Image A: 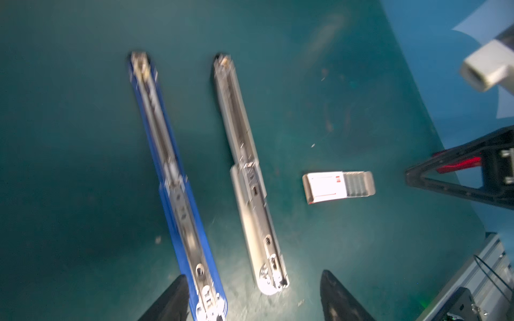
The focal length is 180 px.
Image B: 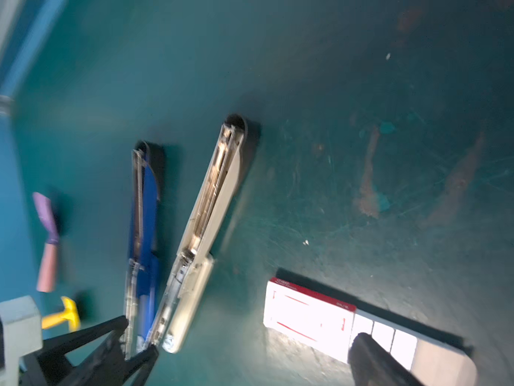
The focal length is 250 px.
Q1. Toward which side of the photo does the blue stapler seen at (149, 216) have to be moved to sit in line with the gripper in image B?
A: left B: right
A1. B

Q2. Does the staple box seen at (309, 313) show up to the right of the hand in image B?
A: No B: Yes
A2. B

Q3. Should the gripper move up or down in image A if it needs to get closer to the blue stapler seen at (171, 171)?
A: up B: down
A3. A

